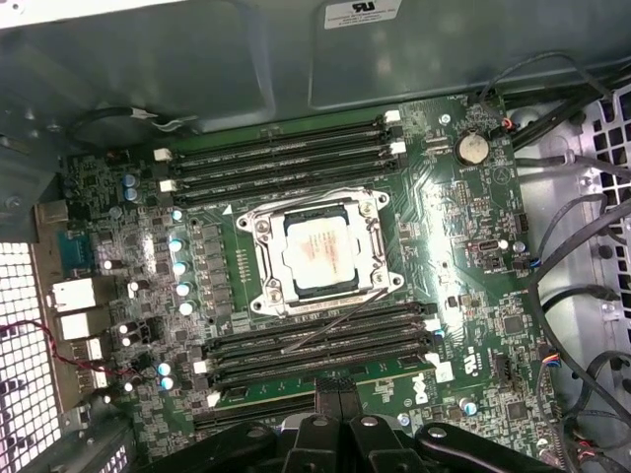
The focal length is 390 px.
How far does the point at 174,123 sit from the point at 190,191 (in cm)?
4.4

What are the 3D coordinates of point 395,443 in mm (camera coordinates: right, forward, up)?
(21, 98, -51)

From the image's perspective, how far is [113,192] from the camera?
25.9 cm

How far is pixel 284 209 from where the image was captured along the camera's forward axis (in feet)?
0.850

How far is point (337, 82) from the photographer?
0.221 m

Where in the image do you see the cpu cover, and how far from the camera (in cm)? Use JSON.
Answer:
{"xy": [264, 258], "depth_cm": 25.8}

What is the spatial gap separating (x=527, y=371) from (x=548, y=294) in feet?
0.187

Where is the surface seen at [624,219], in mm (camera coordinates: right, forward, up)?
(208, 259, 14)

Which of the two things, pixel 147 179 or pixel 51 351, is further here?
pixel 147 179

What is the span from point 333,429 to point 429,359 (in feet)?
0.528

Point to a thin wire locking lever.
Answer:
[336, 321]

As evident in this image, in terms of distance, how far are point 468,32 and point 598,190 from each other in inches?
6.79

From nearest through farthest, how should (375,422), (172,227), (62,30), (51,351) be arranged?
(375,422)
(62,30)
(51,351)
(172,227)

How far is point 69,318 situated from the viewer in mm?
228

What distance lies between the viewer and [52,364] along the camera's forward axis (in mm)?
221

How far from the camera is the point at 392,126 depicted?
24.8 cm

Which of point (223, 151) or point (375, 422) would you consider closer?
point (375, 422)

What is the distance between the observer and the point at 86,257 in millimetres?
253

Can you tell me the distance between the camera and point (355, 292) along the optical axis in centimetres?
25.8
